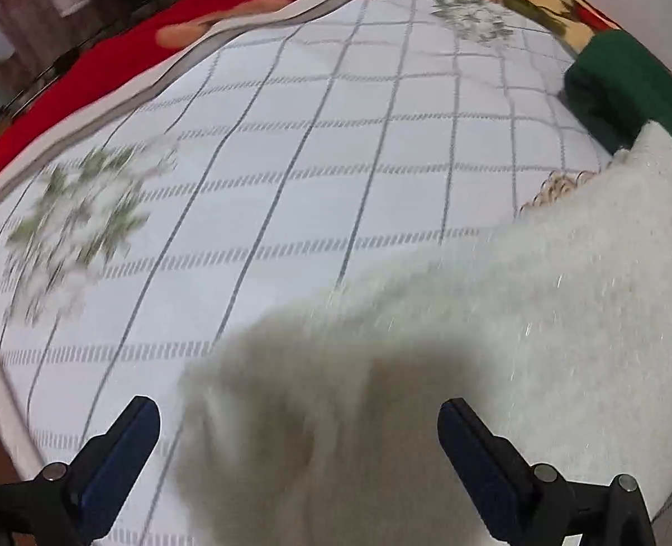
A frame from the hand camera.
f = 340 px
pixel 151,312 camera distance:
8.7 in
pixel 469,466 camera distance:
3.3 in
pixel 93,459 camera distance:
2.3 in
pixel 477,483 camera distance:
3.0 in
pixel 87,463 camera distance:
2.2 in
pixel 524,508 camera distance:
2.1 in
